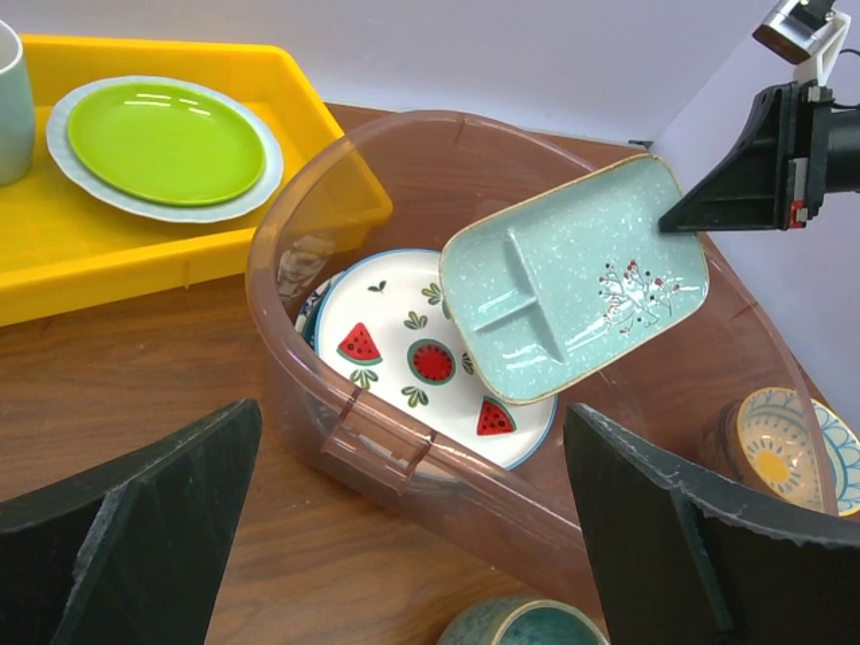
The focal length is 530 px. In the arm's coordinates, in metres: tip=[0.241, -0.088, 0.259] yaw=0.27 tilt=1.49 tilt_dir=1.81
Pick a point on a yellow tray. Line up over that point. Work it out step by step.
Yellow tray: at (49, 211)
Where the gripper would land: (279, 581)
Gap right in the image ≈ -0.223 m
Gap up in the image ≈ 0.247 m
Image right, in the arm's axes = (cos(yaw), sin(yaw)) = (cos(0.27), sin(0.27)) = (0.964, 0.267)
Image up, in the arm's axes = (-sin(yaw), cos(yaw)) = (-0.267, 0.964)
Move = gap right × image right + gap up × image up = -0.223 × (0.964, 0.267) + 0.247 × (-0.267, 0.964) = (-0.281, 0.179) m
New position = tip + move = (0.241, -0.088) + (-0.281, 0.179) = (-0.040, 0.091) m
Length of the move = √((-0.281)² + 0.179²) = 0.333 m
Lined up to begin with (within 0.02 m)? 0.333 ≥ 0.02, so no
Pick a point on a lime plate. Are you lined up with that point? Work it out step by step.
Lime plate: at (163, 141)
Where the gripper would land: (279, 581)
Gap right in the image ≈ -0.164 m
Gap up in the image ≈ 0.327 m
Image right, in the arm's axes = (cos(yaw), sin(yaw)) = (cos(0.27), sin(0.27)) = (0.964, 0.267)
Image up, in the arm's axes = (-sin(yaw), cos(yaw)) = (-0.267, 0.964)
Move = gap right × image right + gap up × image up = -0.164 × (0.964, 0.267) + 0.327 × (-0.267, 0.964) = (-0.245, 0.271) m
New position = tip + move = (0.241, -0.088) + (-0.245, 0.271) = (-0.004, 0.183) m
Length of the move = √((-0.245)² + 0.271²) = 0.365 m
Lined up (within 0.02 m)? 0.365 ≥ 0.02, so no
